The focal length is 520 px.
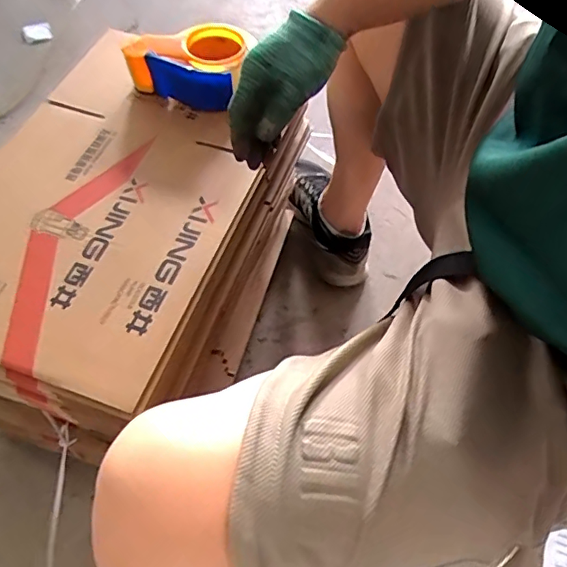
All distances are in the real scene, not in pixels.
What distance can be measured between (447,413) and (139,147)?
19.79 inches

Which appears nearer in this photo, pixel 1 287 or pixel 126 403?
pixel 126 403

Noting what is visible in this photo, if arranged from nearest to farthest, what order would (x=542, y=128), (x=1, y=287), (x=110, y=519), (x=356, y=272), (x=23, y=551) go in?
1. (x=110, y=519)
2. (x=542, y=128)
3. (x=1, y=287)
4. (x=23, y=551)
5. (x=356, y=272)

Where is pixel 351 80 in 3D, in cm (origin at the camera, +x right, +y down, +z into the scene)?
(8.4, -25.2, 64.9)

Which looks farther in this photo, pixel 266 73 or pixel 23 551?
pixel 23 551

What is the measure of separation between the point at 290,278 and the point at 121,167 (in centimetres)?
36.5

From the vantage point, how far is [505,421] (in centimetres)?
32.7

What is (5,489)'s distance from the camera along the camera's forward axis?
2.361 feet

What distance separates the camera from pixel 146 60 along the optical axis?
669mm

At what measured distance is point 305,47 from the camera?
48.3cm

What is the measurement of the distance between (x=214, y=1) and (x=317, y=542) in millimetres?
1588

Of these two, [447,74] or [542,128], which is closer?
[542,128]

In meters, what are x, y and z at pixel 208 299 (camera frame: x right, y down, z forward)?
(-0.080, 0.017, 0.562)

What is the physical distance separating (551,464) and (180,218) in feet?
1.422

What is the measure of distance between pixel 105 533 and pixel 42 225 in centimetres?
39.7

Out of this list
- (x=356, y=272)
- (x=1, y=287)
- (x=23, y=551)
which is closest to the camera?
(x=1, y=287)

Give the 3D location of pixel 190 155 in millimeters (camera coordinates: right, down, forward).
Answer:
(-117, -160, 657)

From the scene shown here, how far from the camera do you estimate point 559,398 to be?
34.3 cm

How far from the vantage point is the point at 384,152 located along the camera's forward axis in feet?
2.160

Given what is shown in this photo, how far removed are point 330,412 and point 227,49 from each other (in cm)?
55.7

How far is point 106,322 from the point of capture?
517 millimetres

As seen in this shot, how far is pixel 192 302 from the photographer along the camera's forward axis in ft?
1.760

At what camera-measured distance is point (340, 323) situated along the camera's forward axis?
2.913 ft
